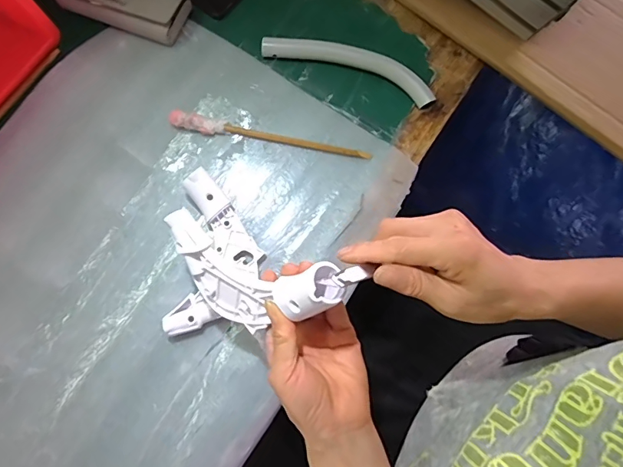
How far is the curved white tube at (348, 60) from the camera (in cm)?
50.8
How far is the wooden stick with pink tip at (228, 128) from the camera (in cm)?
49.1
